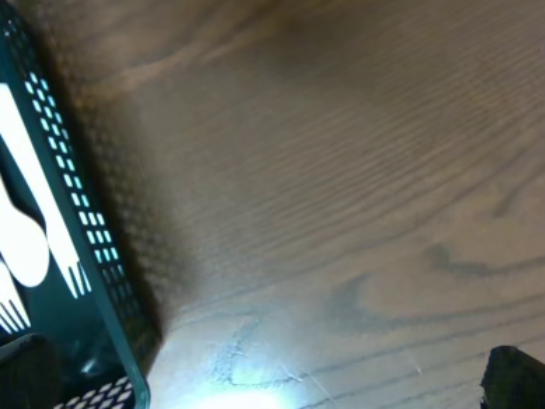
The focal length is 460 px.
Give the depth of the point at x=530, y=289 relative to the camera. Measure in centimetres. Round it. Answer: 31cm
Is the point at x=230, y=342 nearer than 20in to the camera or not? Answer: yes
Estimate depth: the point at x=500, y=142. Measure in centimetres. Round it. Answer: 31cm
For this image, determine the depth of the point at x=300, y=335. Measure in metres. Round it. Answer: 0.31m
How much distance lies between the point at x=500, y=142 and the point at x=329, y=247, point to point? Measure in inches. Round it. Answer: 5in
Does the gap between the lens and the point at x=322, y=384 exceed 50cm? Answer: no
